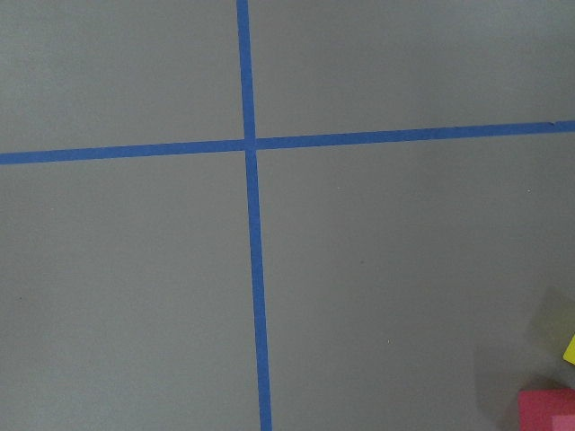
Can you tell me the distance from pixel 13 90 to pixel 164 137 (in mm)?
143

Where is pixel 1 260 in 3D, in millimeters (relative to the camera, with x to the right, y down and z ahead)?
(-253, 39, 367)

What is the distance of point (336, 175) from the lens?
36.7cm

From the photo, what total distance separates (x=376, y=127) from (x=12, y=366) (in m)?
0.385

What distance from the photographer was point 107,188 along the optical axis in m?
0.368

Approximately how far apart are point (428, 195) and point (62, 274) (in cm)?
32.9

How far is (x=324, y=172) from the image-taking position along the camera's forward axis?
368mm

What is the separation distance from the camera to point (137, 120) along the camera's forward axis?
1.209 feet

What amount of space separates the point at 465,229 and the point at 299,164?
15.7 cm

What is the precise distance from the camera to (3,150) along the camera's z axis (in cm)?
36.9

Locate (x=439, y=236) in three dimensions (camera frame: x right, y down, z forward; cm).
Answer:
(13.4, 1.7, 36.6)

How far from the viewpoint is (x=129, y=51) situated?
370 millimetres

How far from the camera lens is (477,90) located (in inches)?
14.52

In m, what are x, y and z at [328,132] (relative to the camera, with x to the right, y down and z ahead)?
(0.036, -0.075, 0.368)

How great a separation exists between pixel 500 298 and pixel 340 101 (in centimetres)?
22.3

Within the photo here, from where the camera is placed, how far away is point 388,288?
0.365 m

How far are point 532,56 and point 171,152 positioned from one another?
332mm

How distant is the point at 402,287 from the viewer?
36.5 centimetres
